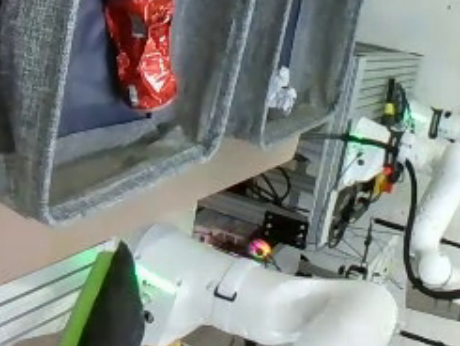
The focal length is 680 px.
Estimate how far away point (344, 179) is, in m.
2.08
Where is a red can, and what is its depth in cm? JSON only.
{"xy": [139, 6], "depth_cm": 55.3}
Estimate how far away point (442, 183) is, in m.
1.97
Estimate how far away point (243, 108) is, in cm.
77.7
